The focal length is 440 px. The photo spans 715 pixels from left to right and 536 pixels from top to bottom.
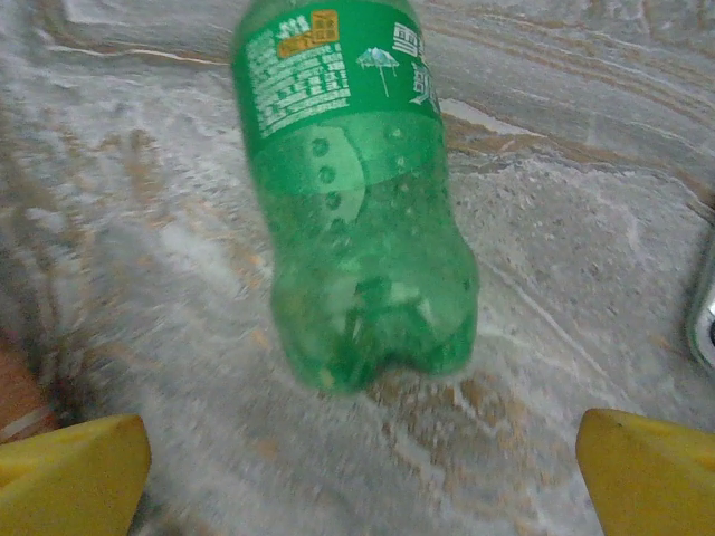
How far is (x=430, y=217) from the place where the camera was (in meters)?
0.11

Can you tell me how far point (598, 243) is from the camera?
163 mm

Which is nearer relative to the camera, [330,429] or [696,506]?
[696,506]

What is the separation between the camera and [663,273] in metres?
0.16

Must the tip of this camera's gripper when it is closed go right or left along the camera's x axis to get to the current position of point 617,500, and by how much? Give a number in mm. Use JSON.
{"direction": "right", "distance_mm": 47}

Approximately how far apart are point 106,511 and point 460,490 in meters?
0.12

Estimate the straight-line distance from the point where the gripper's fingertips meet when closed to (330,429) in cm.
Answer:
7.1

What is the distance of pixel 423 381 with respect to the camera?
160mm

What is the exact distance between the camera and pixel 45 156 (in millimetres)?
173

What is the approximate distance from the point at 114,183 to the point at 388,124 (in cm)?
12.2

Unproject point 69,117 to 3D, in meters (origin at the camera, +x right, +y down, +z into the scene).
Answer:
(-0.117, -0.061, 0.175)

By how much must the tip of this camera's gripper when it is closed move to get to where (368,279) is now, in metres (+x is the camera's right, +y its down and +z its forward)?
(0.001, -0.033, 0.016)

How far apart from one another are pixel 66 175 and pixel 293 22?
11.9 centimetres

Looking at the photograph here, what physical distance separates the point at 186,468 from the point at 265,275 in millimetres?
76

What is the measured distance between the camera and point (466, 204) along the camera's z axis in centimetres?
16.6

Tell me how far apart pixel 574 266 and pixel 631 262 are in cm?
2.1

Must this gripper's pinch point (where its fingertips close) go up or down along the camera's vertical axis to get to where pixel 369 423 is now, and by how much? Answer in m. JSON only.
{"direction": "down", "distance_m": 0.021}

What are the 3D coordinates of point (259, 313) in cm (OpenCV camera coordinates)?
(-3.7, 1.7, 16.4)

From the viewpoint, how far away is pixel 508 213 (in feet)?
0.54

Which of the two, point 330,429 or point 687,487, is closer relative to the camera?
point 687,487

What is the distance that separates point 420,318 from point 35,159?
168mm

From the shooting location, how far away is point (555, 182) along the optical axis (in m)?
0.17

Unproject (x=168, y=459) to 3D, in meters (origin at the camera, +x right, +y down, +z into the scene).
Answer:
(-0.070, 0.070, 0.159)

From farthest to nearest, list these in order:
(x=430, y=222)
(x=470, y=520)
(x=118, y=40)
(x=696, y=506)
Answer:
(x=118, y=40)
(x=470, y=520)
(x=430, y=222)
(x=696, y=506)

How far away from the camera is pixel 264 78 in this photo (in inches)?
4.54

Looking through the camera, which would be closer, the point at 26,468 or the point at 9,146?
the point at 26,468

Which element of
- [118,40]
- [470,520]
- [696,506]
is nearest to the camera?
[696,506]
